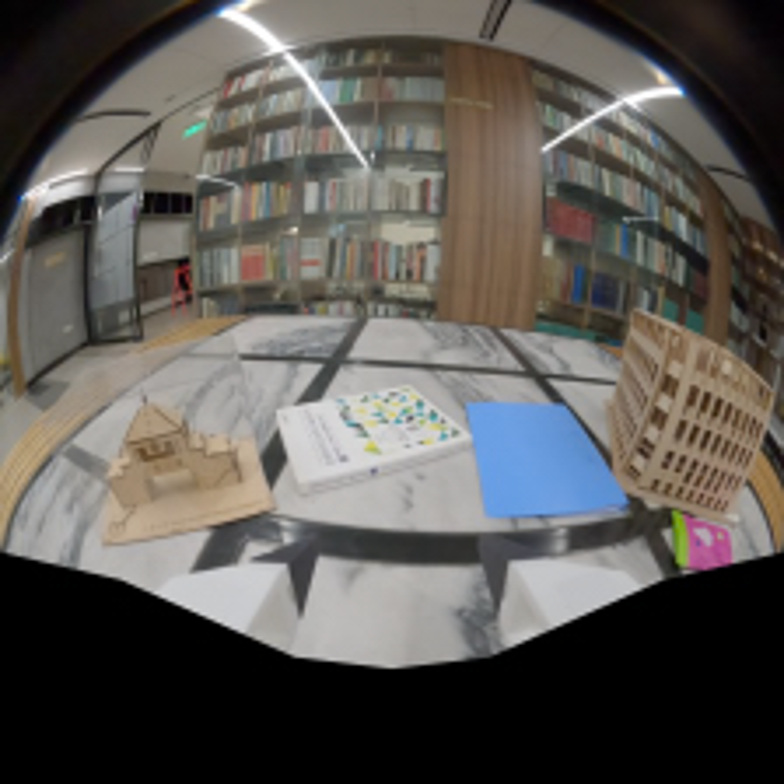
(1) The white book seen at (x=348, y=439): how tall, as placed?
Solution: It's 2.3 cm tall.
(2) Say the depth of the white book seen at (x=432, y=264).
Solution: Estimated at 191.9 cm.
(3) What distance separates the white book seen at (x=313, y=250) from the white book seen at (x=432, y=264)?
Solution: Roughly 83.8 cm in a straight line.
